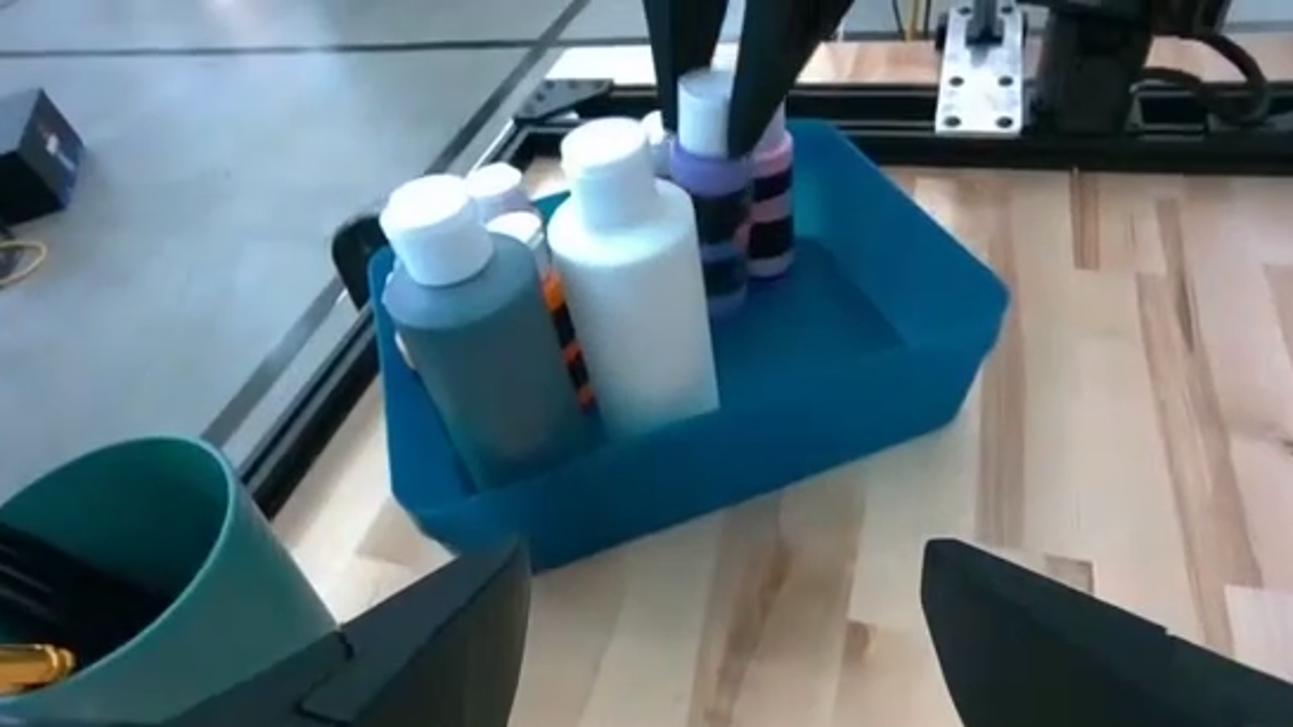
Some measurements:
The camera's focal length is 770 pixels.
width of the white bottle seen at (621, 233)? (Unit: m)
around 0.05 m

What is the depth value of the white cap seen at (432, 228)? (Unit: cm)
around 22 cm

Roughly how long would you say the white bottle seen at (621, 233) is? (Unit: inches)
around 4 in

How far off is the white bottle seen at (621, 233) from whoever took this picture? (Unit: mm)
around 241 mm

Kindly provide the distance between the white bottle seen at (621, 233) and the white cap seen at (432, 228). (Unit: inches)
around 2 in

